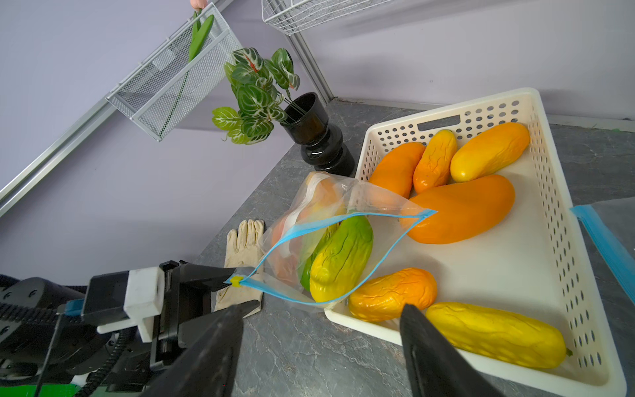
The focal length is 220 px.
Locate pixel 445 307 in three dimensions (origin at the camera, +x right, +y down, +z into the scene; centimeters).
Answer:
(14.9, 12.4, 26.0)

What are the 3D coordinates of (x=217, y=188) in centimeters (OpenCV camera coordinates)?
(-31.8, -1.7, 70.2)

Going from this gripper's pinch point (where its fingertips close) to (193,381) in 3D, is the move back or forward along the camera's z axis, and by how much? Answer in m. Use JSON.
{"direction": "back", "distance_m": 0.033}

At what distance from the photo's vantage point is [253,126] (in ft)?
1.211

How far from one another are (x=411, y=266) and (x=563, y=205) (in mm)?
182

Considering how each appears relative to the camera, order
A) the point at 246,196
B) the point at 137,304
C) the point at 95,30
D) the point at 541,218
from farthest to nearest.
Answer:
the point at 246,196
the point at 95,30
the point at 541,218
the point at 137,304

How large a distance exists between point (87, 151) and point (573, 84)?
0.937 m

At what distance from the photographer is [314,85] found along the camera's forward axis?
2.427 feet

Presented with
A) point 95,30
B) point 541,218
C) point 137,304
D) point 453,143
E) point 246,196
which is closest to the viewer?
point 137,304

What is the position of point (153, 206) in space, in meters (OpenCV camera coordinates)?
(-0.464, 0.034, 0.626)

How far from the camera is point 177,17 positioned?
546mm

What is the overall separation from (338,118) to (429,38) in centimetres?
29.5

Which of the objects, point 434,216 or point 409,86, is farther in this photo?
point 409,86

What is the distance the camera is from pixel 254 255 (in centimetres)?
53.8

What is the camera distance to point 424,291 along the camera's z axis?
278 millimetres

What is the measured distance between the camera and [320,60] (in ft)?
2.310

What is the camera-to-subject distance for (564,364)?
8.46 inches

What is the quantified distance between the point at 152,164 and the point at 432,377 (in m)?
0.720

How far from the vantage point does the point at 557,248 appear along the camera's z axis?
24.8 cm

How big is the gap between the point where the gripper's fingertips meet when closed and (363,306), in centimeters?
23.0

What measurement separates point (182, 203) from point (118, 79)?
1.040 ft

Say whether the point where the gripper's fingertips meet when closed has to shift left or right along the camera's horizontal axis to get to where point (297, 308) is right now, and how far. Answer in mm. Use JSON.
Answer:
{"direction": "left", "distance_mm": 39}

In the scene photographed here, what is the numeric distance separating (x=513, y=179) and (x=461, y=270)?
150mm

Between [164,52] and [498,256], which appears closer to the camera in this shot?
[498,256]

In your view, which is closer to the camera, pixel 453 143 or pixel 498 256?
pixel 498 256

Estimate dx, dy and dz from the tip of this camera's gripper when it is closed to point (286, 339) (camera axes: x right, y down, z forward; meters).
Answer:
(-0.056, 0.187, 0.292)

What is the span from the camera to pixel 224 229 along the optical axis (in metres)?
0.688
